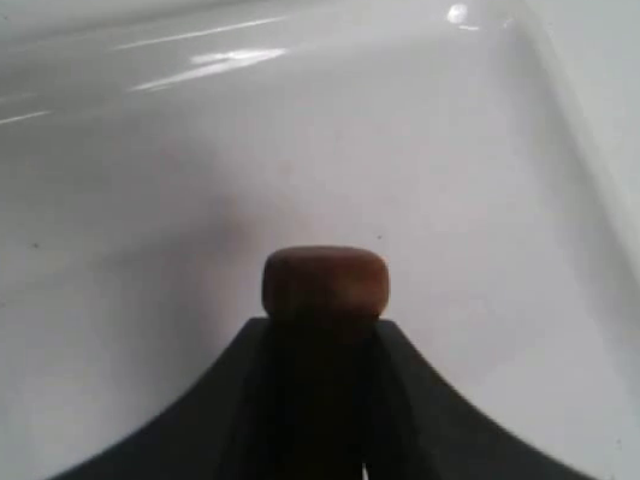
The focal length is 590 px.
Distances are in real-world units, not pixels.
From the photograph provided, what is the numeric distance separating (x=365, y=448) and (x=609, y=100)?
0.500 ft

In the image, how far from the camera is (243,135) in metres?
0.171

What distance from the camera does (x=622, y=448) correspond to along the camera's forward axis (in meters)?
0.175

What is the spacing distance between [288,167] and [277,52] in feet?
0.119

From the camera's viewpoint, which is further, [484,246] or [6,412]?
[484,246]

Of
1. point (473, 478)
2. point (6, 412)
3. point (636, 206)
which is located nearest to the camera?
point (473, 478)

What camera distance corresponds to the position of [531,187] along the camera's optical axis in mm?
187

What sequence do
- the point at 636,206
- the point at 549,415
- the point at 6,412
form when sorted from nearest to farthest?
the point at 6,412 → the point at 549,415 → the point at 636,206

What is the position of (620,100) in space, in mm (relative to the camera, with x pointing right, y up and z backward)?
(101, 47, -202)

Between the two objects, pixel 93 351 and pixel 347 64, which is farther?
pixel 347 64

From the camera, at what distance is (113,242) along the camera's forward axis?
157mm

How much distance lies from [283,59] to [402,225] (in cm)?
6.2

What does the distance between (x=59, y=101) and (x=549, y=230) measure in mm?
148

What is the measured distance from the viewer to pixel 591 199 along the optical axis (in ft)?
0.626

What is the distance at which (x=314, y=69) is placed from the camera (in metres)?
0.180

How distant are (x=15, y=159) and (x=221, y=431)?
0.379 ft

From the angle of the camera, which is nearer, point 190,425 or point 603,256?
point 190,425

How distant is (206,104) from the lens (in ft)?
0.559

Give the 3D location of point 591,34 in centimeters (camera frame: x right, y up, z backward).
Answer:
(9.3, 7.1, -20.5)

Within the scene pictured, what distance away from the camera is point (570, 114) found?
196mm

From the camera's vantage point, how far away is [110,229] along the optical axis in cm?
15.8

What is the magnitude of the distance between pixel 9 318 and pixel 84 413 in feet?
0.099

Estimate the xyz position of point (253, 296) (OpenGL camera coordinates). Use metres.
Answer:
(-0.018, -0.015, -0.162)
